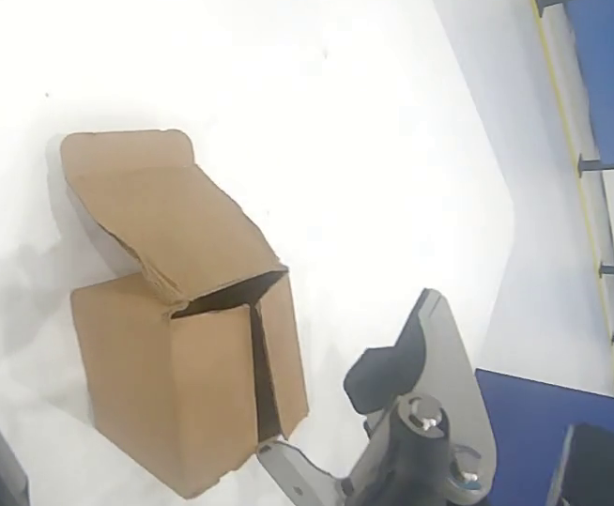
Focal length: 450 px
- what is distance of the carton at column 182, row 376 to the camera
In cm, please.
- 17.2 cm.
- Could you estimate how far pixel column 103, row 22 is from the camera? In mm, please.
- 225 mm.
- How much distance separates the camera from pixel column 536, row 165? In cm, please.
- 326.3 cm.
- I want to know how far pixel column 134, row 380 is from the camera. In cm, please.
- 18.4 cm.
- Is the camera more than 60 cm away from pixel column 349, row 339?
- No.
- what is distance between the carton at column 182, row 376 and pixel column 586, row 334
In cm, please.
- 520.9 cm.
